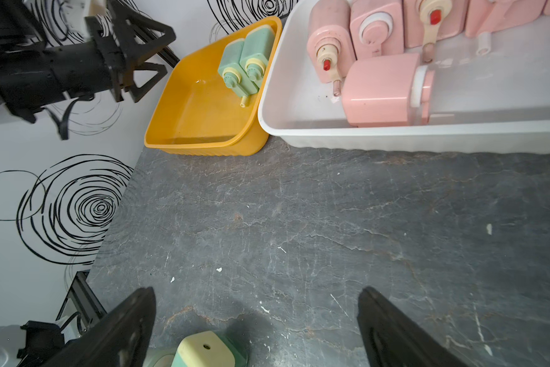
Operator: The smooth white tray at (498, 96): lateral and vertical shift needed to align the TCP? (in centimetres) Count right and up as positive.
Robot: (24.3, 6.1)
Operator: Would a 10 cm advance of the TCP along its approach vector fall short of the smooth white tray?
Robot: yep
